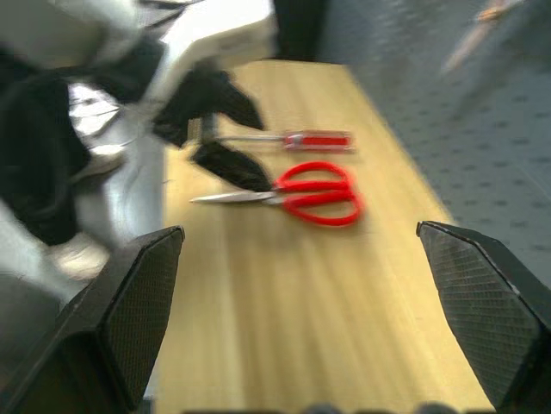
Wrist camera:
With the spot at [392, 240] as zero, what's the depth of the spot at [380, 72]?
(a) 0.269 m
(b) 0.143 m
(b)
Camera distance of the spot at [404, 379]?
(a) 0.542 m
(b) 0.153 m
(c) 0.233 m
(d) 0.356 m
(c)
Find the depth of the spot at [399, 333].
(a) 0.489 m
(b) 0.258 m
(b)
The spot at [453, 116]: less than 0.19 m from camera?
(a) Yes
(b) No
(b)
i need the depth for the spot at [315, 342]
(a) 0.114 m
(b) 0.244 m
(b)
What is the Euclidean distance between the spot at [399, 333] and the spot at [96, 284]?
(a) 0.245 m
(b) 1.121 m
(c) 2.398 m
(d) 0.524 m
(a)
